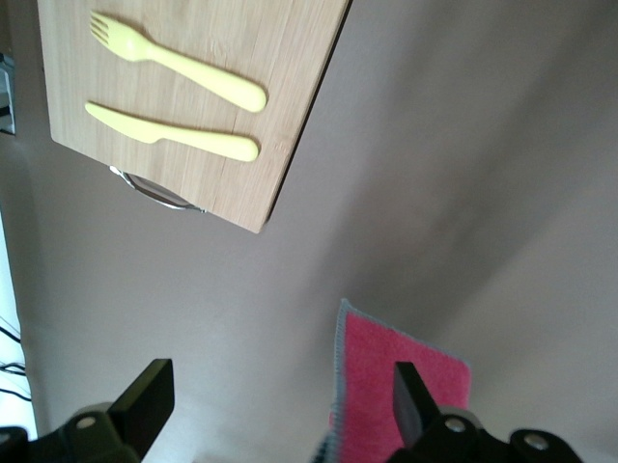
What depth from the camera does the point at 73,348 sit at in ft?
2.109

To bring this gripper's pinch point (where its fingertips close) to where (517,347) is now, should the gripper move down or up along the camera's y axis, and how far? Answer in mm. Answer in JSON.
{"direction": "down", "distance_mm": 67}

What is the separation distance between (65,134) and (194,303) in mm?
247

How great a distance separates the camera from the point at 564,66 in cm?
25.9

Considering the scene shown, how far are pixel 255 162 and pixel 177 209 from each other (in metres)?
0.126

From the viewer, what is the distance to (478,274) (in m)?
0.369

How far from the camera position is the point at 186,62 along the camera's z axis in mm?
301

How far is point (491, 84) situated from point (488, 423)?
43.5 centimetres

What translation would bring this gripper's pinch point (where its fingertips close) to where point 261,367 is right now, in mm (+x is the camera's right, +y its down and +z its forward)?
(-62, 135, 377)

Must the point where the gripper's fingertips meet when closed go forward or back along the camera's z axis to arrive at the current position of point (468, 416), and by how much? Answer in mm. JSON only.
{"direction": "back", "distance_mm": 54}

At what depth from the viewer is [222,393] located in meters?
0.608

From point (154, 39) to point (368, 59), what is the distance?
6.80 inches

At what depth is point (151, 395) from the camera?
12.8 cm

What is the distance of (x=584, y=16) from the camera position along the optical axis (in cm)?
24.2

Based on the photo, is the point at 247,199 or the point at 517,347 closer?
the point at 247,199

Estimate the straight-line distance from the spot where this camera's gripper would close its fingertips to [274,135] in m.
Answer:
0.217

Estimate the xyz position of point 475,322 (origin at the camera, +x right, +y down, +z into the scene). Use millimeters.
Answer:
(178, 97, 403)

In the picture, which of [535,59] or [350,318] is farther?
[535,59]

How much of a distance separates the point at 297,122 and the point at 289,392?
0.414 metres

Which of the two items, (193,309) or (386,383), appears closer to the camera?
(386,383)

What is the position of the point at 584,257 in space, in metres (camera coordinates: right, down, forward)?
(0.245, 0.022, 0.332)

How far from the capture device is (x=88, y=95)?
0.342 metres

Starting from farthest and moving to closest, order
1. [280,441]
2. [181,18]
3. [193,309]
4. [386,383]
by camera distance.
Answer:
1. [280,441]
2. [193,309]
3. [181,18]
4. [386,383]

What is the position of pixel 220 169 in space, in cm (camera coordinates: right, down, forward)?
(-8.6, -6.0, 35.4)

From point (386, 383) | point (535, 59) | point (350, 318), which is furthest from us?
point (535, 59)

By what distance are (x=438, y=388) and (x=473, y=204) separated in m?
0.183

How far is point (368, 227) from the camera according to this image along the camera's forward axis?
36.9 centimetres
